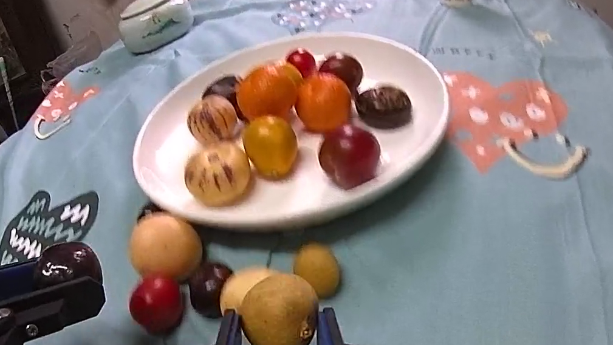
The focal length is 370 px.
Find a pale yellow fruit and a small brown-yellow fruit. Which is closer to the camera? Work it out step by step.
Pale yellow fruit: pixel (315, 260), depth ~ 19.6 cm
Small brown-yellow fruit: pixel (277, 310), depth ~ 11.2 cm
Comparison: 11.2 < 19.6
Closer: small brown-yellow fruit
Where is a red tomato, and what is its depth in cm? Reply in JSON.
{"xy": [156, 305], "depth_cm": 19.7}
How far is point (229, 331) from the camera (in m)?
0.105
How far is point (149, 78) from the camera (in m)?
0.476
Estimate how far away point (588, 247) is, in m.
0.171
